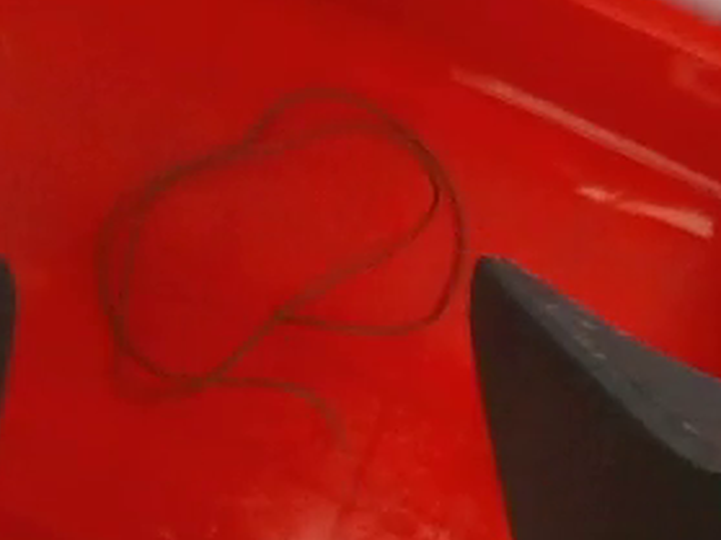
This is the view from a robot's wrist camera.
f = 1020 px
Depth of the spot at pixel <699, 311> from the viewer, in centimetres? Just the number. 40
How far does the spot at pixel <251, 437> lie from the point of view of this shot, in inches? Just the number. 15
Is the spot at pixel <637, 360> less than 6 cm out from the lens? No
